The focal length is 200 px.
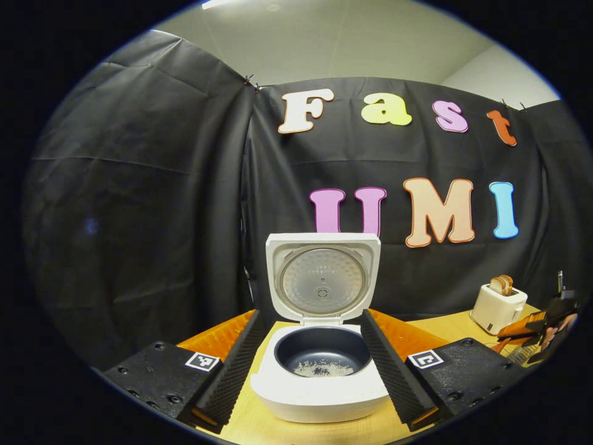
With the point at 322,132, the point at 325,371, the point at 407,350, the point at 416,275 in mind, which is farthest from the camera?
the point at 322,132

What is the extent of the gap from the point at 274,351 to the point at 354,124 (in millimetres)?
918

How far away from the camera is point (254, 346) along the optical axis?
0.360ft

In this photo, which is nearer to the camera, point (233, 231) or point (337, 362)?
point (337, 362)

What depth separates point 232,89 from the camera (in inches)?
27.56

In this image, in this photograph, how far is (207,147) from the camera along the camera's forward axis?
619 mm

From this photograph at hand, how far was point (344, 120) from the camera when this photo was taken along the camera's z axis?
0.741 m

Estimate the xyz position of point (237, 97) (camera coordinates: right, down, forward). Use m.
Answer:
(-0.303, -0.695, 0.762)

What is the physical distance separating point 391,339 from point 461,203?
779 millimetres

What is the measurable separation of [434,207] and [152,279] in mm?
960

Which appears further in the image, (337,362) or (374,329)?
(337,362)

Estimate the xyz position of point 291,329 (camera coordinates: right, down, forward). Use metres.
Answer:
(-0.015, 0.279, 0.396)

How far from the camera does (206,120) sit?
1.938ft

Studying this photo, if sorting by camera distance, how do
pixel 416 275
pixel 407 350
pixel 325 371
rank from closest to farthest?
pixel 407 350 → pixel 325 371 → pixel 416 275

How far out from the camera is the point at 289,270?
39.8 cm

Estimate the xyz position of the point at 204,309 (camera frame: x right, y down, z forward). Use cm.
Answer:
(-33.4, 35.0, 58.9)

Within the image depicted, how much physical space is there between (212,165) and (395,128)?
2.468 feet

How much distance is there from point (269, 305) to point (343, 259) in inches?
22.35

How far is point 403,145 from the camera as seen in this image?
0.654 metres

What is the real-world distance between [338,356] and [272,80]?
146.1cm

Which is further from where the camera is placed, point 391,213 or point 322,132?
point 322,132

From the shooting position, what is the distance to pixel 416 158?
637 mm

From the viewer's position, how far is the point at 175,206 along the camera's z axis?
502 millimetres
